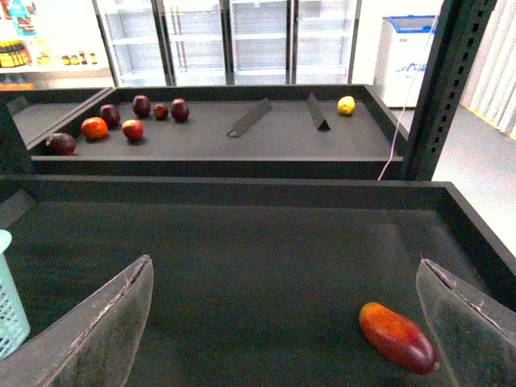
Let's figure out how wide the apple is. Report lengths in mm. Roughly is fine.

About 75 millimetres.

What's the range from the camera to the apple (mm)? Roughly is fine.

The apple sits about 1154 millimetres away.

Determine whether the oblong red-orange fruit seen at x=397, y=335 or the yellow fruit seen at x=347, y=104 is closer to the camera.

The oblong red-orange fruit is closer.

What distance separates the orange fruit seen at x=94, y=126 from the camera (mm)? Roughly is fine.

Roughly 1189 millimetres from the viewpoint.

